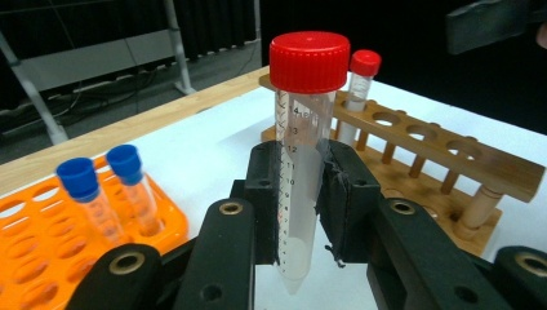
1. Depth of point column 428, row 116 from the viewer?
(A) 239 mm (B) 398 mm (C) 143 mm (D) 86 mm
(B) 398 mm
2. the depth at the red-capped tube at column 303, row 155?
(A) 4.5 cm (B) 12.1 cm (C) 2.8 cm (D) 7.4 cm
(D) 7.4 cm
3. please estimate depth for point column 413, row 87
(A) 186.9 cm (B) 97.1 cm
(B) 97.1 cm
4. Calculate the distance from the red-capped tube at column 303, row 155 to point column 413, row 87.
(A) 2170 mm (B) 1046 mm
(B) 1046 mm
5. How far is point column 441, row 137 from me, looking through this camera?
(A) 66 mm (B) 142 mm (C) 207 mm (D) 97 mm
(C) 207 mm
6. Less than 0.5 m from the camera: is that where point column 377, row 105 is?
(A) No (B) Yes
(B) Yes
